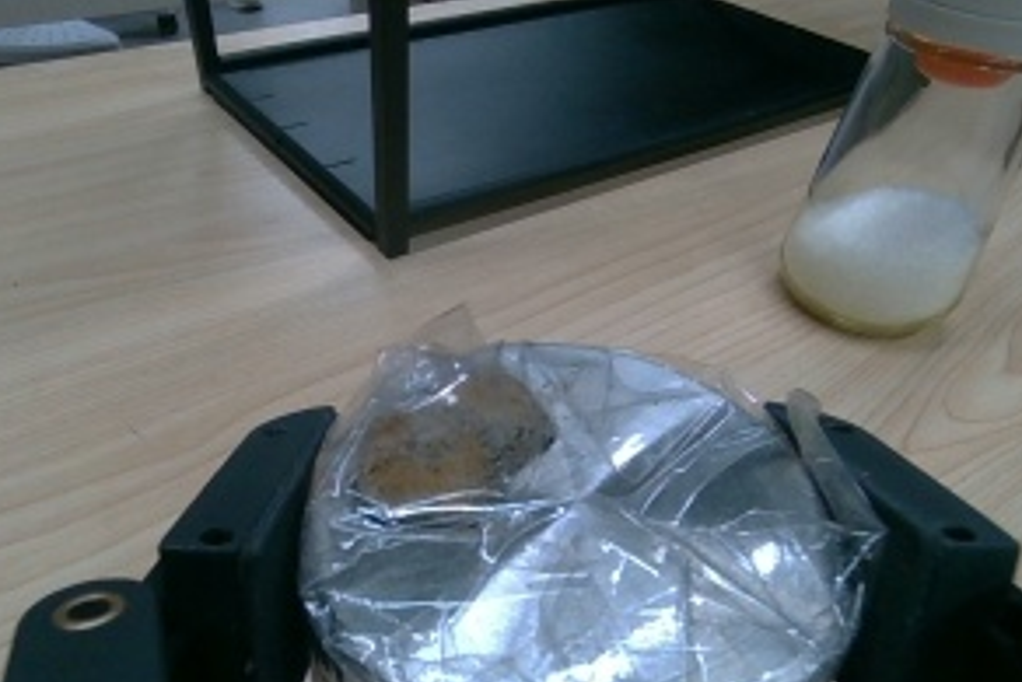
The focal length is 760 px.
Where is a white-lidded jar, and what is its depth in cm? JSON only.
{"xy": [936, 131], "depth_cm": 27.7}
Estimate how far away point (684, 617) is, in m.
0.071
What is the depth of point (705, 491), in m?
0.082
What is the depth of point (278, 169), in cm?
40.6
